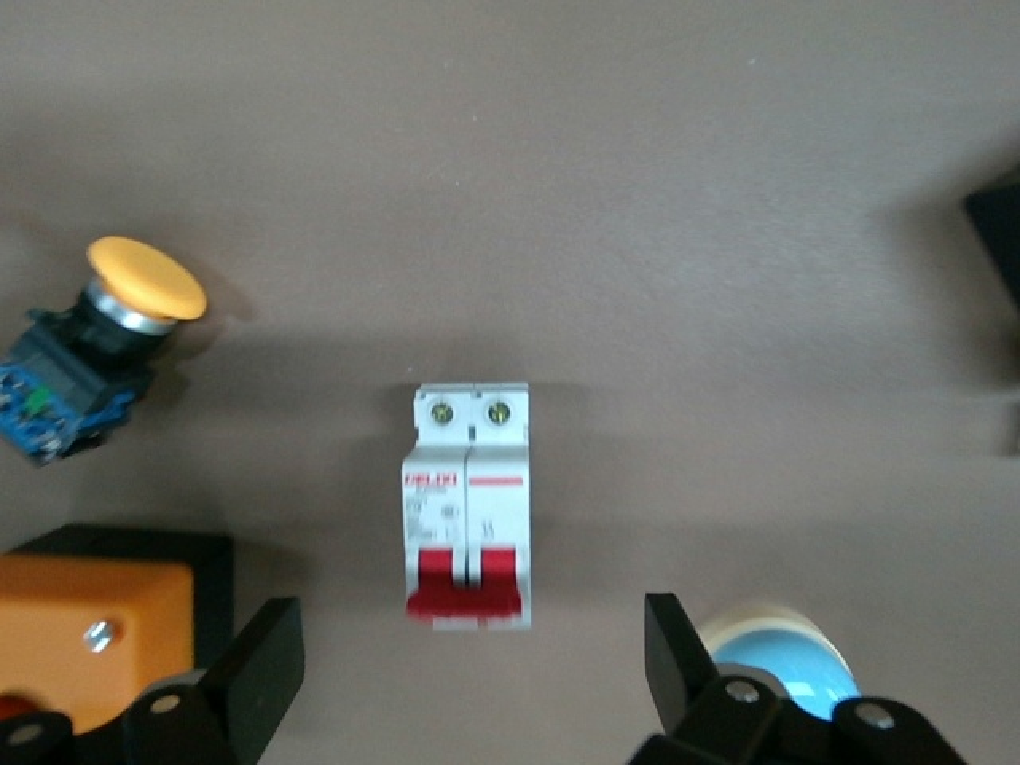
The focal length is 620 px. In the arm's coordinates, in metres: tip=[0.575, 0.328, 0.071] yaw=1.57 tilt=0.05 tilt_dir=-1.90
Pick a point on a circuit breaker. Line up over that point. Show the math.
Circuit breaker: pixel (466, 477)
Where the gripper would land: (474, 602)
Gap right in the picture ≈ -0.003 m
Gap up in the picture ≈ 0.033 m
Picture right, in the arm's axes = (cos(yaw), sin(yaw)) = (cos(1.57), sin(1.57)) = (0.001, 1.000)
Picture up, in the arm's axes = (-sin(yaw), cos(yaw)) = (-1.000, 0.001)
Move = gap right * picture right + gap up * picture up = -0.003 * (0.001, 1.000) + 0.033 * (-1.000, 0.001) = (-0.033, -0.003) m
Target = tip + move = (0.575, 0.328) + (-0.033, -0.003) = (0.542, 0.325) m
Length of the move = sqrt((-0.033)^2 + (-0.003)^2) = 0.033 m
Lined up before moving (within 0.02 m)? 0.033 >= 0.02, so no
